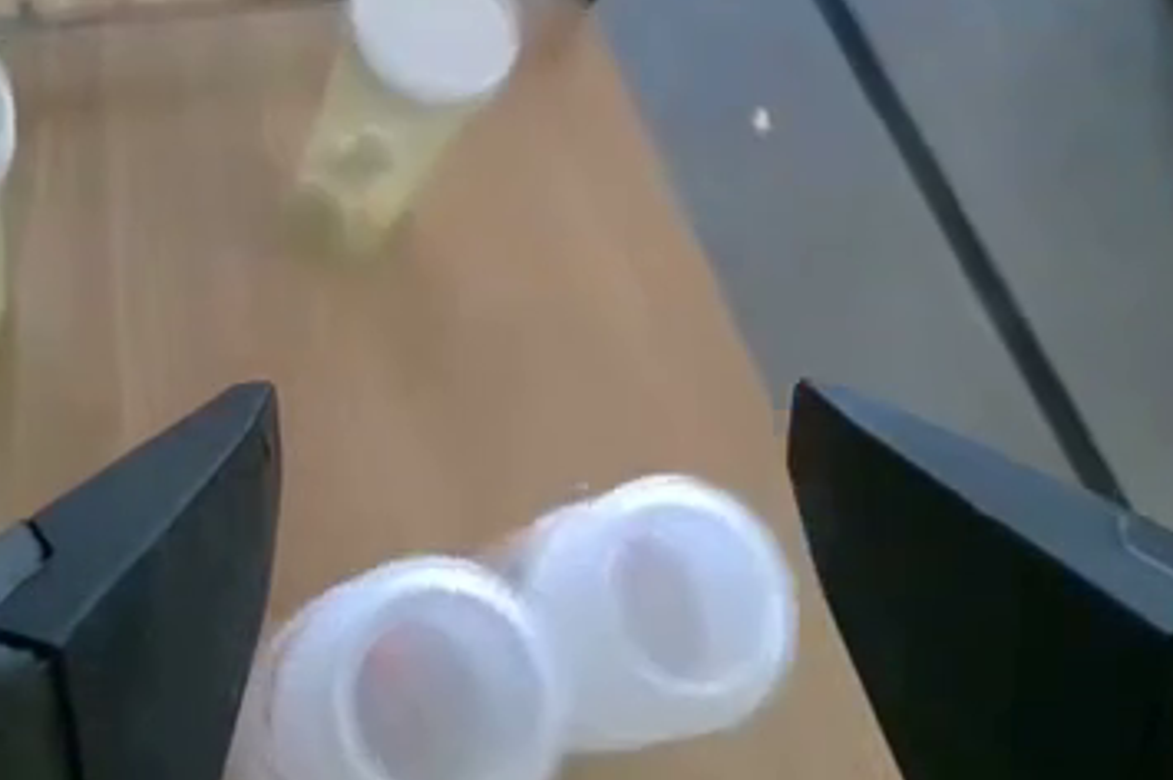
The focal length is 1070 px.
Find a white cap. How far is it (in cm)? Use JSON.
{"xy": [434, 8], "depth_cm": 16.2}
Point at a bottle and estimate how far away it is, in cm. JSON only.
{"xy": [398, 738], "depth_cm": 12.0}
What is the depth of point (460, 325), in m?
0.213
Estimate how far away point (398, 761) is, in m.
0.120
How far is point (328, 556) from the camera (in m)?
0.186
